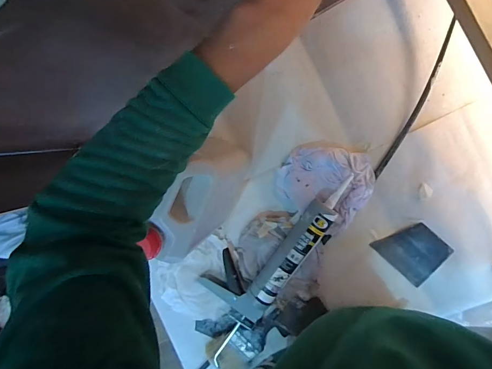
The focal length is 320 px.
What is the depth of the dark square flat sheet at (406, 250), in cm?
61.8
